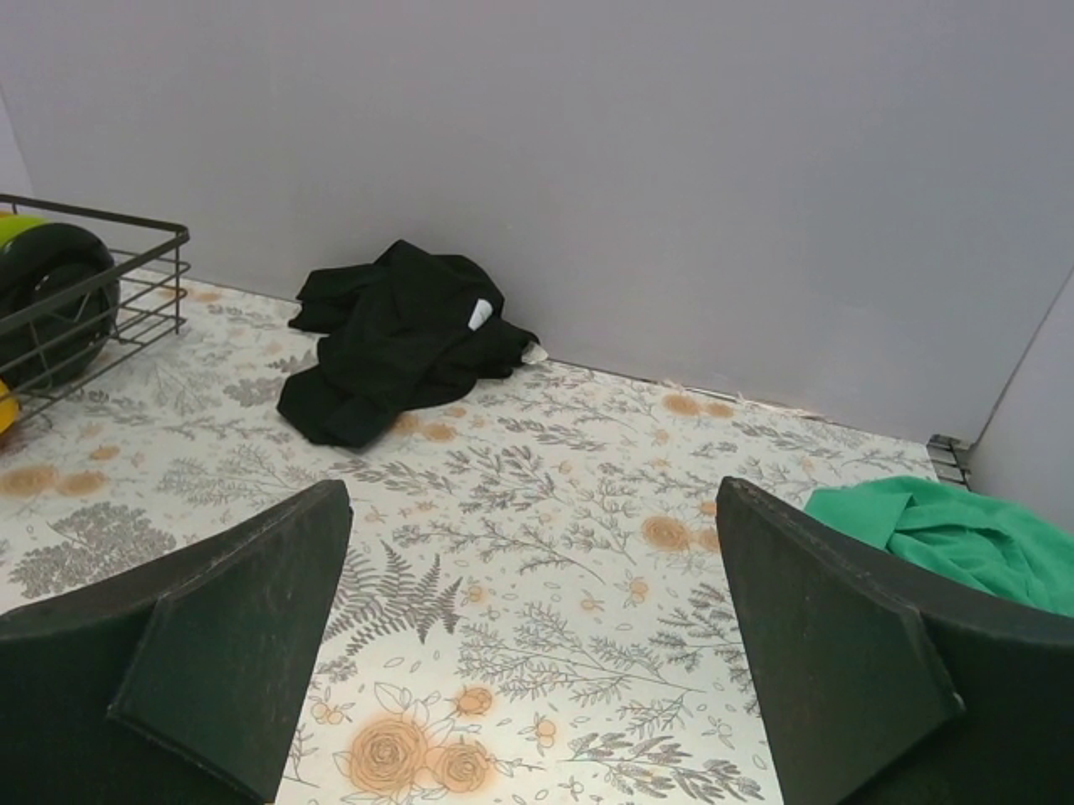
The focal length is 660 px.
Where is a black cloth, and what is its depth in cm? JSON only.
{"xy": [400, 351], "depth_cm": 61.8}
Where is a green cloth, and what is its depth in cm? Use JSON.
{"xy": [979, 540], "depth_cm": 42.4}
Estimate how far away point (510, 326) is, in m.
0.71
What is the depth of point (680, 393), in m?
0.71
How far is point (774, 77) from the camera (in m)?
0.58
